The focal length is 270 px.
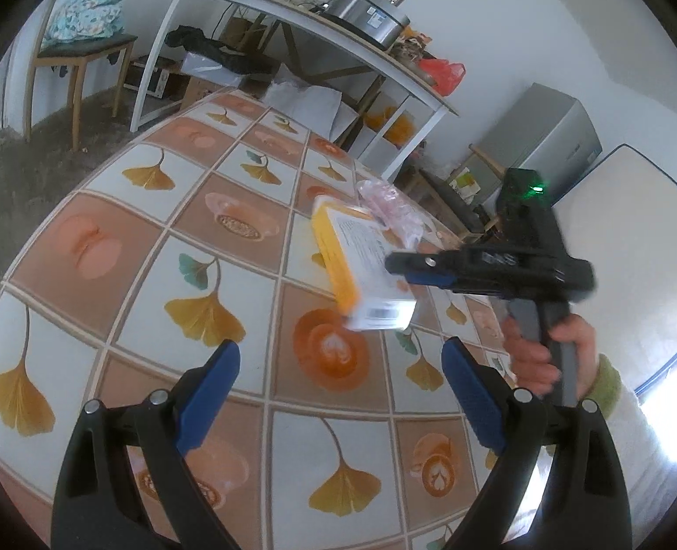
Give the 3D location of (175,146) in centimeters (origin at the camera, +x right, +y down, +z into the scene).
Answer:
(-17.3, -13.5, 22.4)

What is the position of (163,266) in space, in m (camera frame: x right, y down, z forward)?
(-0.115, -0.005, 0.151)

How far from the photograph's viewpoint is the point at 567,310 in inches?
5.86

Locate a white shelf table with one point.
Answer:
[327,29]

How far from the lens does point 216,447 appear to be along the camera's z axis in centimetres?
10.8

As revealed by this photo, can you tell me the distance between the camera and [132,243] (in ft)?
0.465

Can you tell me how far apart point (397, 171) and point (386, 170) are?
84.6cm

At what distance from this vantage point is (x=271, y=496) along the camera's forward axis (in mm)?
105

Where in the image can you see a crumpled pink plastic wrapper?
(391, 208)

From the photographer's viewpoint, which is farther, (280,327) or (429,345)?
(429,345)

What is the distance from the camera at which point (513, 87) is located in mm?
1525

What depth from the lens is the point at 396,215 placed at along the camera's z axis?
1.278 ft

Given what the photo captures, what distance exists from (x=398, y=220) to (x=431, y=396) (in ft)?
0.839

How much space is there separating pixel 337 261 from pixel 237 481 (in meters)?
0.183

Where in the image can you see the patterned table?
(174, 236)

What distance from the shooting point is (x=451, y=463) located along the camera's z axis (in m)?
0.178

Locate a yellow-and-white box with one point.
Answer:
[362, 262]

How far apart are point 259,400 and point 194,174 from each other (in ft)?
0.674

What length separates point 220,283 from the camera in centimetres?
17.4

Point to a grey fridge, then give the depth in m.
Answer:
(546,135), 1.281 m

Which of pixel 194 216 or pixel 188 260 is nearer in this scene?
pixel 188 260

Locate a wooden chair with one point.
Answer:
(73, 48)

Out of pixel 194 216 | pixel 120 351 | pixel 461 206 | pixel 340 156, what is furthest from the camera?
pixel 461 206
